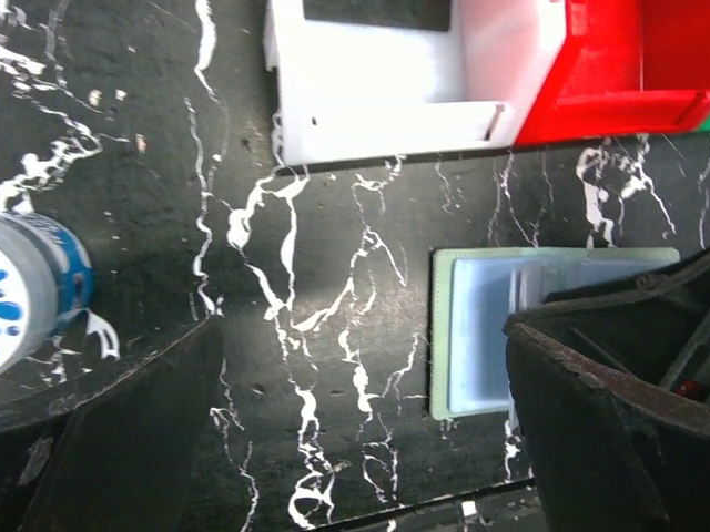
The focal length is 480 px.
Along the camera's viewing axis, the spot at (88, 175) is 239 mm out.
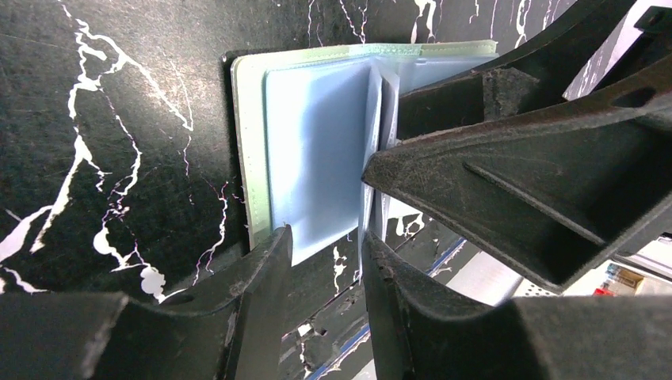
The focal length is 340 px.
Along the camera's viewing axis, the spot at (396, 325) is 70 mm out.
